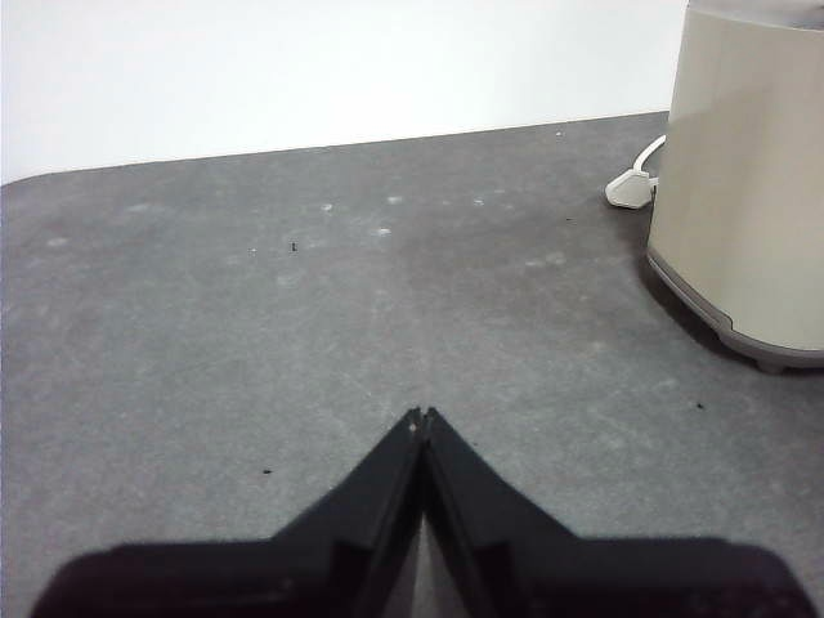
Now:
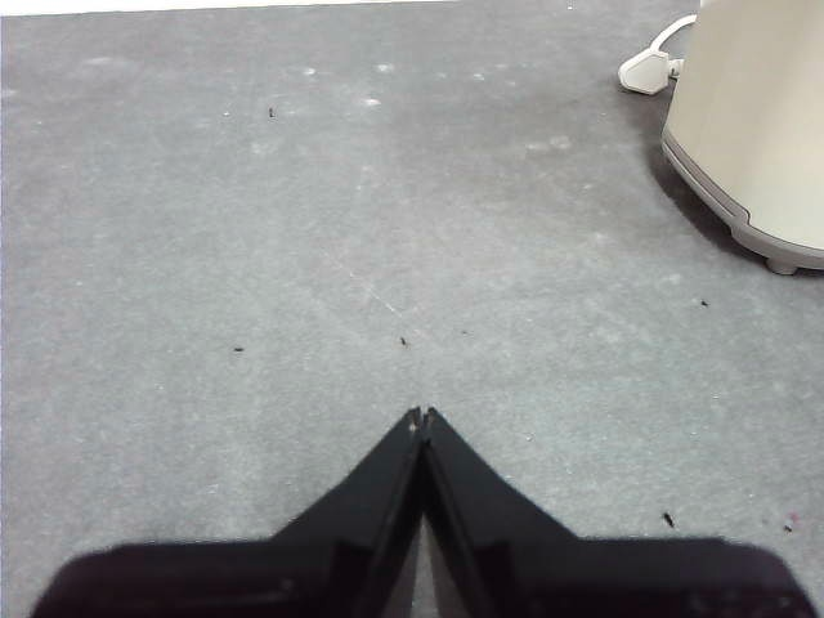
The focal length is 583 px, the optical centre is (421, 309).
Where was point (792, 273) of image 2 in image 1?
[781, 373]
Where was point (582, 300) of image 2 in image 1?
[585, 408]
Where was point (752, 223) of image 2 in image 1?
[735, 328]
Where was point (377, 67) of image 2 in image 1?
[387, 199]
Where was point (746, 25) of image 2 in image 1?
[705, 158]
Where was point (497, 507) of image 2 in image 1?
on the gripper
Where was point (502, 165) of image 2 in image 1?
[504, 282]
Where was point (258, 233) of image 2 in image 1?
[283, 359]
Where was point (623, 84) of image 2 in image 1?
[611, 201]
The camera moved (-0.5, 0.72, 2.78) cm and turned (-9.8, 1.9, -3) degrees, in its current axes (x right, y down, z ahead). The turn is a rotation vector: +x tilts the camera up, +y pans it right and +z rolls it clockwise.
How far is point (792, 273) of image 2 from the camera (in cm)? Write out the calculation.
In image 1: (781, 373)
Lens distortion: small
Corrected for the turn = (781, 373) rotated by (9.8, -1.9, 3) degrees = (751, 291)
Shift in x = 751 - 792 = -41 px
Pixels from centre = 751 - 421 = 330 px
Depth = (focal length × move right - pixels from centre × move ahead) / shift = (583 × (-0.5) - 330 × 2.78) / (-41) = (-291.5 - 917.4) / (-41) = -1208.9 / (-41) = 29.5 cm
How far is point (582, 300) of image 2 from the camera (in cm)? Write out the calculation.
In image 1: (585, 408)
Lens distortion: small
Corrected for the turn = (585, 408) rotated by (9.8, -1.9, 3) degrees = (559, 315)
Shift in x = 559 - 582 = -23 px
Pixels from centre = 559 - 421 = 138 px
Depth = (focal length × move right - pixels from centre × move ahead) / shift = (583 × (-0.5) - 138 × 2.78) / (-23) = (-291.5 - 383.64) / (-23) = -675.14 / (-23) = 29.4 cm
